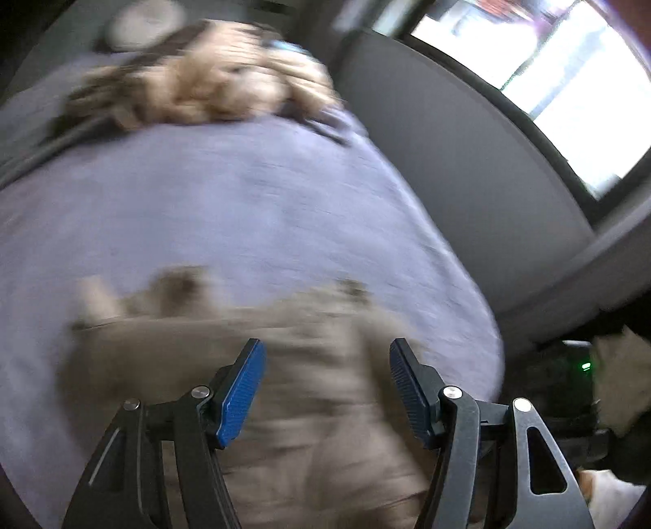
the spot at (333, 117) distance to camera (centimetres) = 58.3
distance from camera to the spot at (149, 239) (centimetres) = 28.7
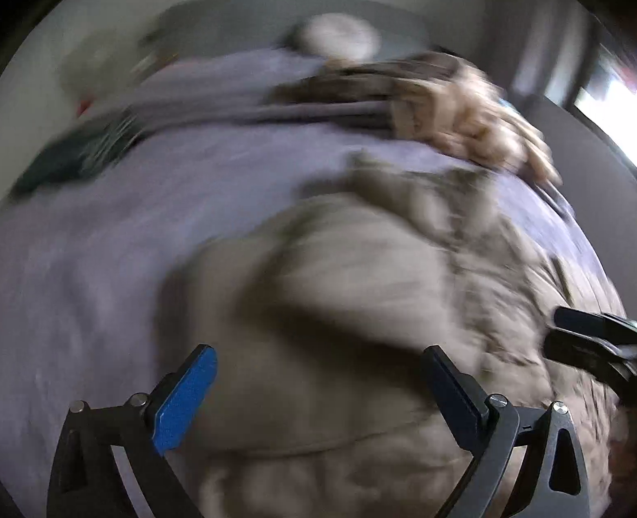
the spot at (267, 258) distance to camera (centimetres) = 20.9
distance from camera to the spot at (235, 203) (centimetres) = 27.8
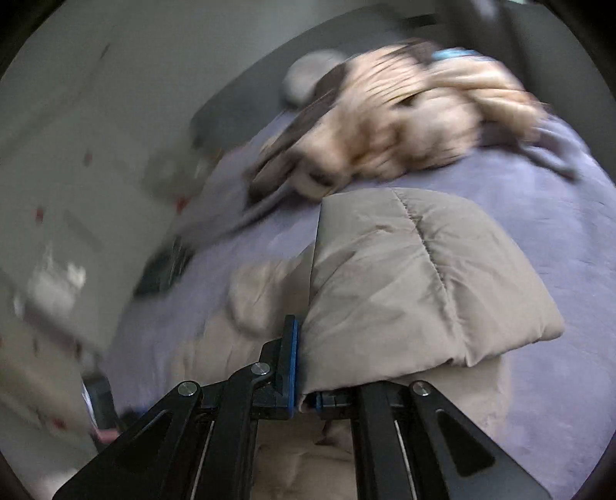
the spot at (182, 186) distance to camera (centimetres) = 177.4
distance from camera to the spot at (345, 445) (centimetres) = 17.9
